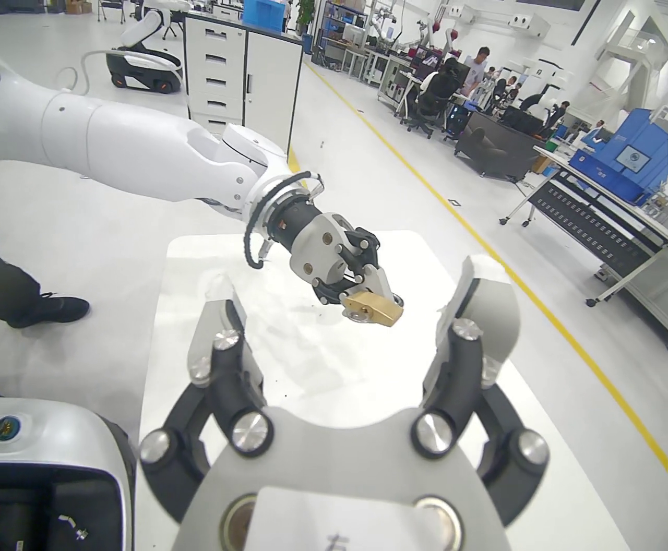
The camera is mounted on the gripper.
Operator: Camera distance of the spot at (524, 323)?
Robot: 1.58 meters, roughly.
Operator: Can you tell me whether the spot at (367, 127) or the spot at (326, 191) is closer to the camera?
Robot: The spot at (326, 191) is nearer the lens.
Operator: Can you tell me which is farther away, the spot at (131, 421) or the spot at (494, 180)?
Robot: The spot at (494, 180) is the more distant one.
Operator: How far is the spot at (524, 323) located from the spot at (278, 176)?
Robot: Estimated: 1.90 meters.
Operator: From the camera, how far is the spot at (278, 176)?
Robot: I'd say 0.27 meters.
